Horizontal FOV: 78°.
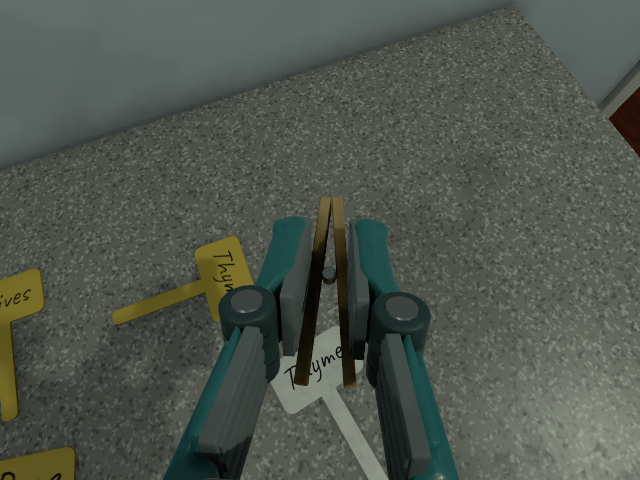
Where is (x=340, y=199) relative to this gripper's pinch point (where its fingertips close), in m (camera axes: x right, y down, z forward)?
(0.005, -0.026, 0.023)

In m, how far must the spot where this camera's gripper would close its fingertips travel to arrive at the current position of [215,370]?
0.06

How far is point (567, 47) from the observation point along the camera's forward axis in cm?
50.3

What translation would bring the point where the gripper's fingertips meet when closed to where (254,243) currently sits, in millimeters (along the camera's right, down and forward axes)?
(-54, -7, 175)

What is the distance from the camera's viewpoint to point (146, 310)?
0.29m

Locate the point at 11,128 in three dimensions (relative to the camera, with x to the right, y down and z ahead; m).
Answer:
(-0.245, -0.088, 0.314)

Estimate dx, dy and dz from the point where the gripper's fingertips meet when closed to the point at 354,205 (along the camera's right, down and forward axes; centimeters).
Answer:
(2.5, -3.8, 18.5)

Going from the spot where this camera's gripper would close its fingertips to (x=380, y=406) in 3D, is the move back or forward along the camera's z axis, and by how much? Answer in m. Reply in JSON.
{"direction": "back", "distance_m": 0.037}

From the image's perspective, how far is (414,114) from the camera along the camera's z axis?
1.154 feet

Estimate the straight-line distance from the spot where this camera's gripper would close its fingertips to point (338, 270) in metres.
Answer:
0.01

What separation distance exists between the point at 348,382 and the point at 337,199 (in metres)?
0.07

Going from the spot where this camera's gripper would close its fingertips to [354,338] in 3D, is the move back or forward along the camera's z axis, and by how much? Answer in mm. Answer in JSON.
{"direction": "back", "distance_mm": 23}

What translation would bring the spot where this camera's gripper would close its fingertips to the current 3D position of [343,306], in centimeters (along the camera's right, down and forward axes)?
(0.6, 1.4, 0.6)

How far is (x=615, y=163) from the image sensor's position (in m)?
0.33

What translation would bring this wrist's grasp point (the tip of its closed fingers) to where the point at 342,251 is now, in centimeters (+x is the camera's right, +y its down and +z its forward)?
(0.6, -0.6, 1.4)

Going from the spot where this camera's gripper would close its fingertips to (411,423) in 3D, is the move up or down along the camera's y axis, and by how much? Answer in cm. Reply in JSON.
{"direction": "down", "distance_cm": 2.5}

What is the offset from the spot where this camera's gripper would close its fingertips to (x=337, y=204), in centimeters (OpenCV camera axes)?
(0.4, -2.4, 2.2)

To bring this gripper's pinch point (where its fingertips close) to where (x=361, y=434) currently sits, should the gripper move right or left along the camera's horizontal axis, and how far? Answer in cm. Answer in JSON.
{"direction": "right", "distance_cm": 2.4}
